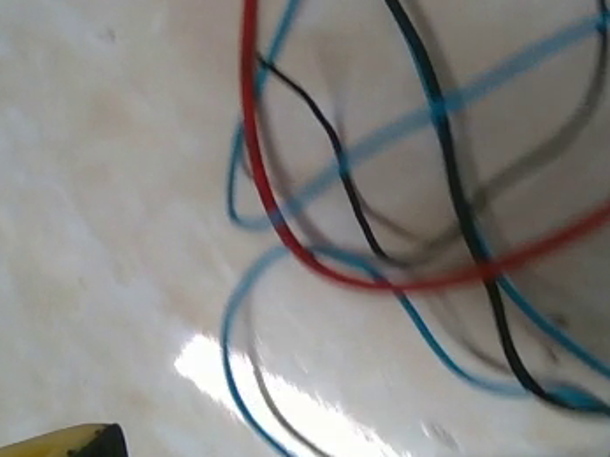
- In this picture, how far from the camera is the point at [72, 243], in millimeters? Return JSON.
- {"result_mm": 199}
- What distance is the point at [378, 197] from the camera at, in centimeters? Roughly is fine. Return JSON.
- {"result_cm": 16}
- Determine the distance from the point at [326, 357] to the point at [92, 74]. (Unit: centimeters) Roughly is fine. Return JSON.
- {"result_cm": 10}
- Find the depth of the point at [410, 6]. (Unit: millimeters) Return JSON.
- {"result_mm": 158}
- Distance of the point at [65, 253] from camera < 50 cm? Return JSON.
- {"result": true}
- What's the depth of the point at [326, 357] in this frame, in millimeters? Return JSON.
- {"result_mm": 169}
